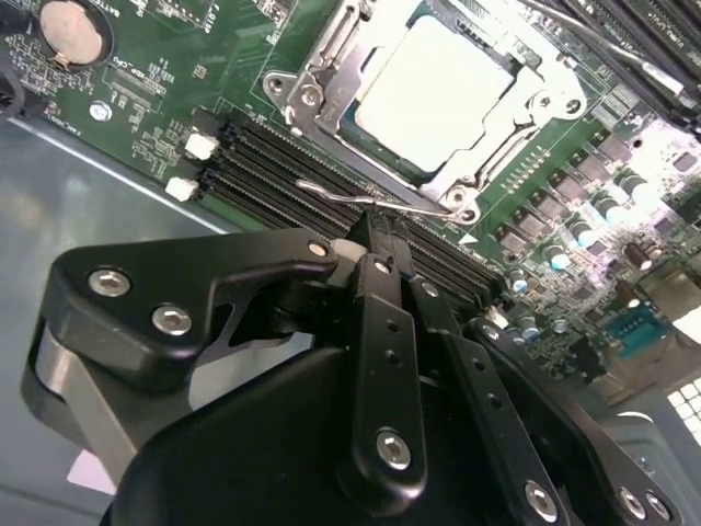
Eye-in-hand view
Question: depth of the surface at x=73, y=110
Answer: about 0.166 meters

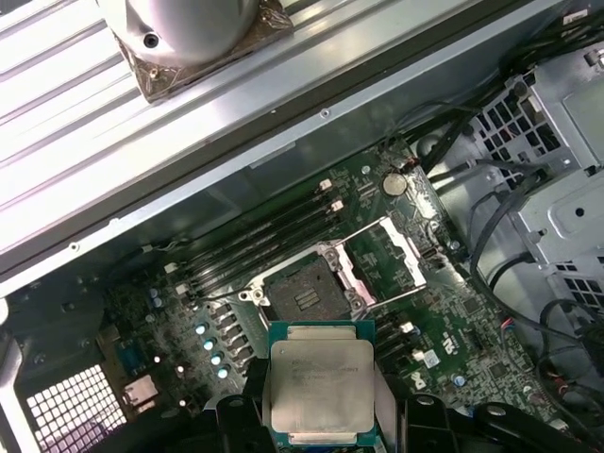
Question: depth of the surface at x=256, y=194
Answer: about 0.294 meters

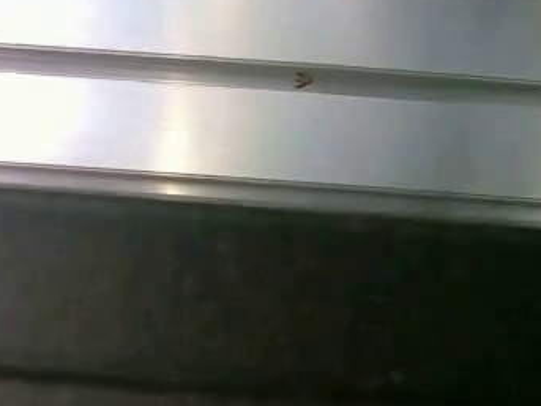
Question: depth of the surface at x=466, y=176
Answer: about 0.202 meters

